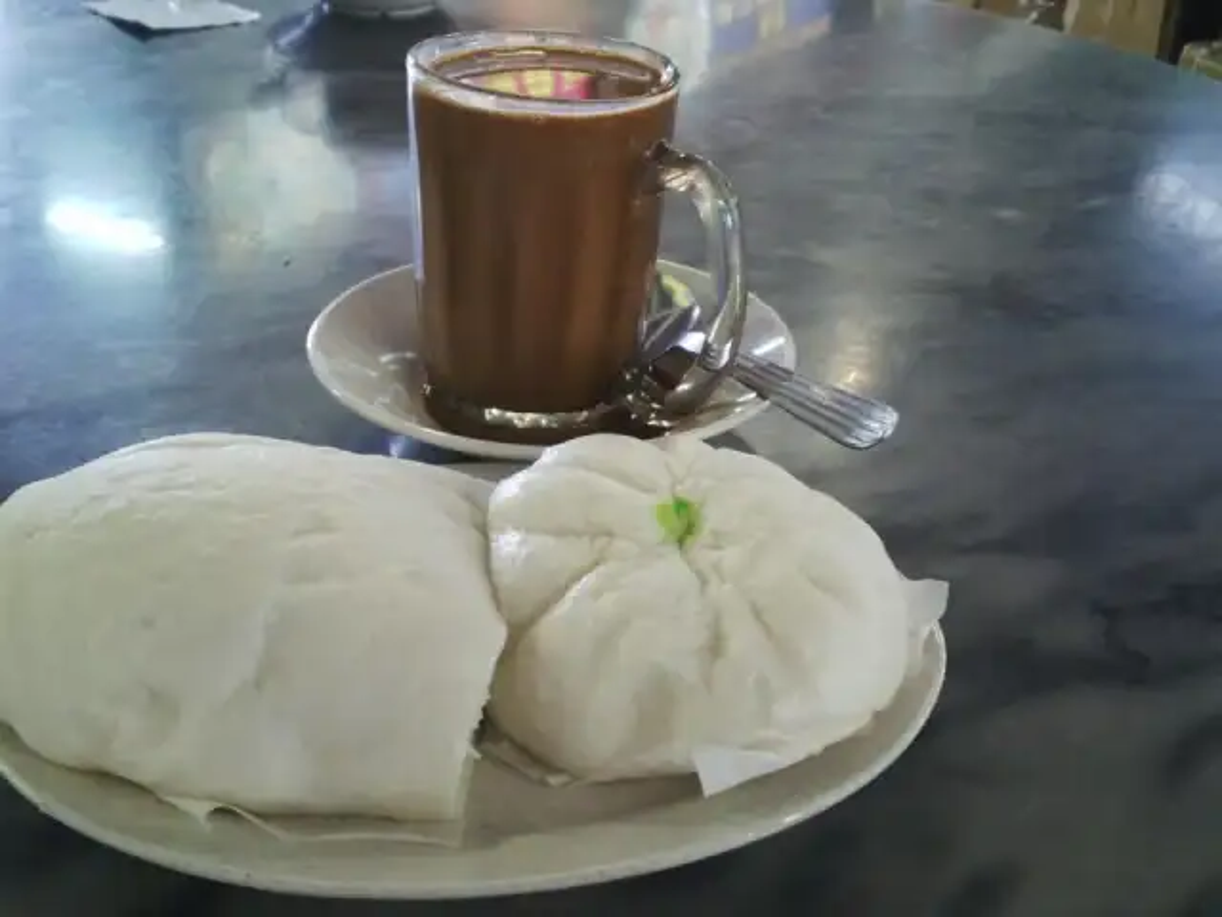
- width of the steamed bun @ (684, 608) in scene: 3.5 inches.
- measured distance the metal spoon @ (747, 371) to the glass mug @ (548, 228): 2.9 inches.
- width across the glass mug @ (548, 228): 3.6 inches.
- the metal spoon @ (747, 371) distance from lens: 22.8 inches.
